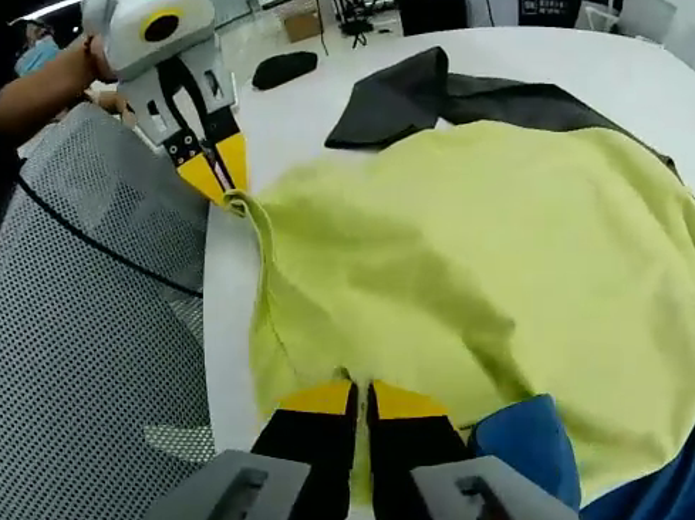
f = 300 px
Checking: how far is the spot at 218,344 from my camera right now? about 17.0 cm
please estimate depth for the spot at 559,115 about 20.2 cm
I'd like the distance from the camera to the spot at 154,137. about 16.0 cm
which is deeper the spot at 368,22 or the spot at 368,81 the spot at 368,22
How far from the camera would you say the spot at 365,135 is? about 24.0 cm
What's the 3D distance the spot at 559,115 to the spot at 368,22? about 377.7 cm
